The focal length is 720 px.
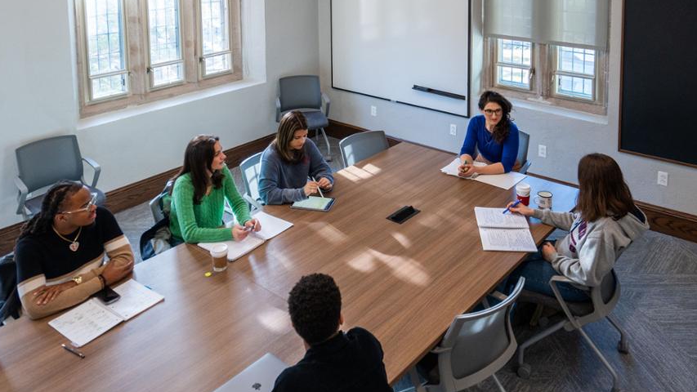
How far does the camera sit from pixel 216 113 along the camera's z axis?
7.17 metres

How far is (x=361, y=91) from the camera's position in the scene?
25.9 feet

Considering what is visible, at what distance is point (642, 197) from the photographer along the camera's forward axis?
19.7 feet

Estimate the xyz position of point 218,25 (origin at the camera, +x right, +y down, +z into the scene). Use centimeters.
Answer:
(-134, -175, 741)

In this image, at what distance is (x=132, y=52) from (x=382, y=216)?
337 centimetres

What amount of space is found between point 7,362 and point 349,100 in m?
5.66

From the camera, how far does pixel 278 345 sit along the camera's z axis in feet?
9.97

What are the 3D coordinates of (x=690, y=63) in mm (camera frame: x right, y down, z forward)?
(2579, -1000, 5427)

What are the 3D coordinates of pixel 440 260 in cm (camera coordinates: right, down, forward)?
(48, 34, 380)

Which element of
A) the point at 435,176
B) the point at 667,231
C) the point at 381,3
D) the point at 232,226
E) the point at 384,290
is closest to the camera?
the point at 384,290

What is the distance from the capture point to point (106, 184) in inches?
246

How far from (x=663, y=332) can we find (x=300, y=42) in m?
4.91

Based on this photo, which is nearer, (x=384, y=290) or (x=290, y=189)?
(x=384, y=290)

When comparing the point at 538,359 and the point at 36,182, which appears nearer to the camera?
the point at 538,359

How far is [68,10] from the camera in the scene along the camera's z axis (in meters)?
5.70

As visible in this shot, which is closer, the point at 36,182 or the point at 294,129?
the point at 294,129

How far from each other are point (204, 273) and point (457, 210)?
5.38ft

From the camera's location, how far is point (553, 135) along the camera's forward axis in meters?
6.42

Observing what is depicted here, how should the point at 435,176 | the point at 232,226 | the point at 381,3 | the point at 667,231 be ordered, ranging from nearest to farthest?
1. the point at 232,226
2. the point at 435,176
3. the point at 667,231
4. the point at 381,3

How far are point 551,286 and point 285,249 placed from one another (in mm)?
1446

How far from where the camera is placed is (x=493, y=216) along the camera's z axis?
4283mm

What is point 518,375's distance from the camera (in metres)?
4.15

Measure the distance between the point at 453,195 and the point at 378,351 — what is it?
2.37 meters
